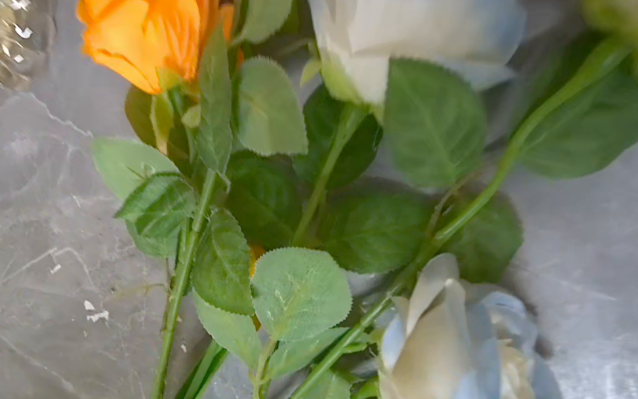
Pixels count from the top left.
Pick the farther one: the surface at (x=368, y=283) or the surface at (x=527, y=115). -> surface at (x=368, y=283)
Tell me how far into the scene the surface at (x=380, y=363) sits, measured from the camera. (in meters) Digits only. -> 0.164
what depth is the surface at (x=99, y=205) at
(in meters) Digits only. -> 0.279
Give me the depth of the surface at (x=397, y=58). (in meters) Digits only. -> 0.157
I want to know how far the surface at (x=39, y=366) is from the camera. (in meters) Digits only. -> 0.321
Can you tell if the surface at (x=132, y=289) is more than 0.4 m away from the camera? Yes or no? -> no
